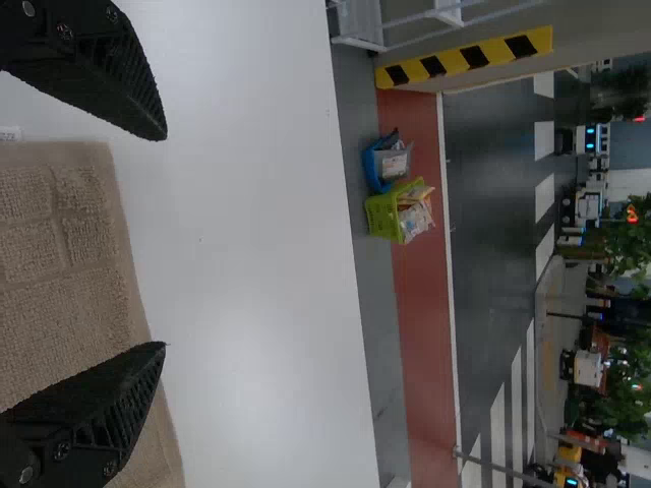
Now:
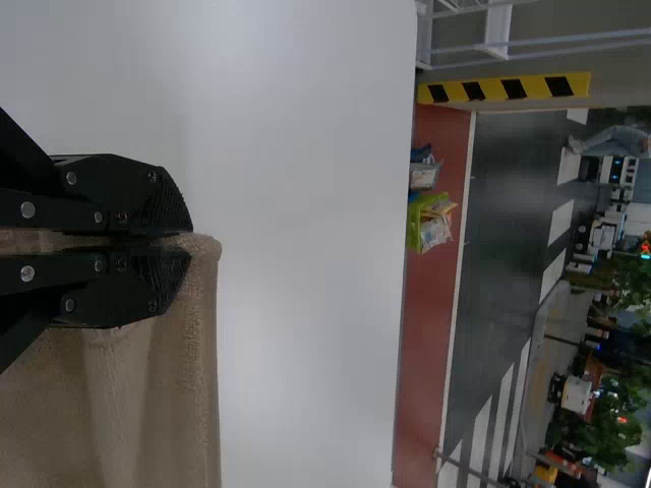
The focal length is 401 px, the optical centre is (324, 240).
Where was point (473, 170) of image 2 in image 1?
[447, 153]
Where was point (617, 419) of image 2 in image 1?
[632, 387]
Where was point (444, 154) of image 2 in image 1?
[412, 138]
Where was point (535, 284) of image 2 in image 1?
[529, 263]
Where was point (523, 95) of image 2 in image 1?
[485, 61]
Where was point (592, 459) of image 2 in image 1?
[613, 430]
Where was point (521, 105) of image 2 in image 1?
[485, 75]
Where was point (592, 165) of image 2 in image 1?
[566, 137]
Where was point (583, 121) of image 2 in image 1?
[550, 94]
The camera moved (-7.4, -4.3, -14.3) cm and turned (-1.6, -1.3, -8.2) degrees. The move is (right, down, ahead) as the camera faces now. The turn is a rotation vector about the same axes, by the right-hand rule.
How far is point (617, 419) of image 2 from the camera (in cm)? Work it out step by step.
Match in image 1: (632, 387)
Lens distortion: small
Corrected for the turn = (632, 387) rotated by (1.6, 1.3, 8.2) degrees = (619, 420)
Disparity in x = 619 - 617 = 2 px, too small to triangulate
Depth ~ 919.2 cm
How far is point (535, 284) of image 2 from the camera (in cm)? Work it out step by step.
Match in image 1: (529, 263)
Lens distortion: small
Corrected for the turn = (529, 263) rotated by (1.6, 1.3, 8.2) degrees = (535, 282)
Disparity in y = 282 - 284 = -2 px, too small to triangulate
Depth ~ 571.4 cm
